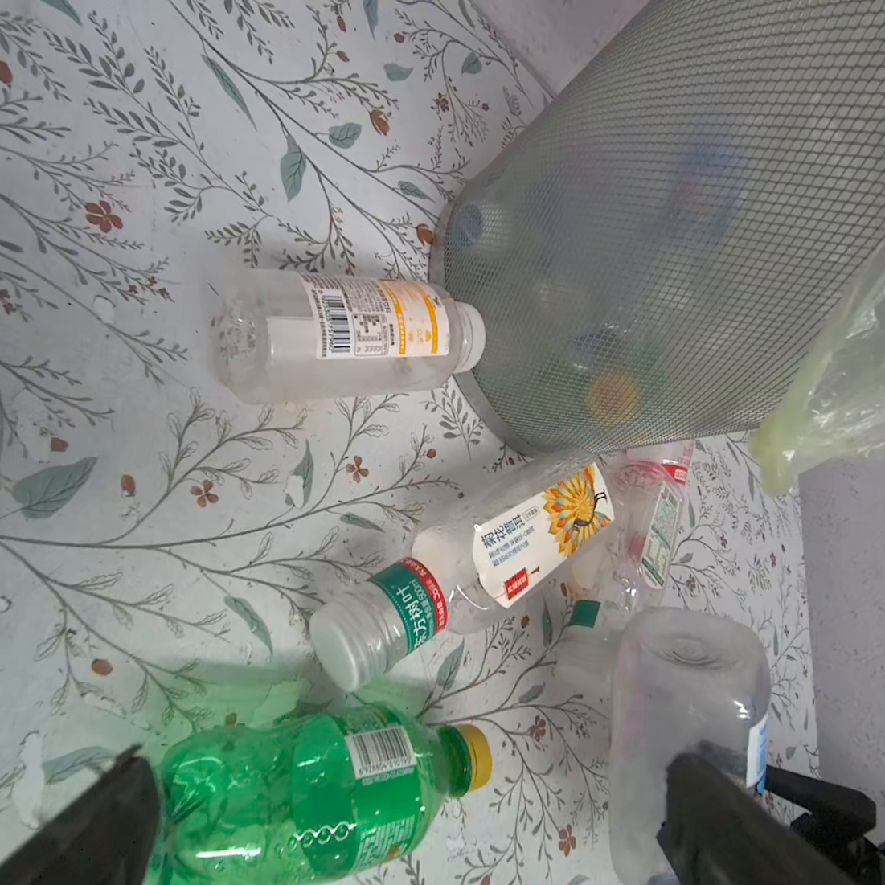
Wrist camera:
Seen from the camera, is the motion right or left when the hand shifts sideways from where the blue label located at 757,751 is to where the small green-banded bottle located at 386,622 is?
left
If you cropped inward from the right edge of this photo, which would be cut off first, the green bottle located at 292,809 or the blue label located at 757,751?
the blue label
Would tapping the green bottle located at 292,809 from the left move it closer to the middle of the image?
yes
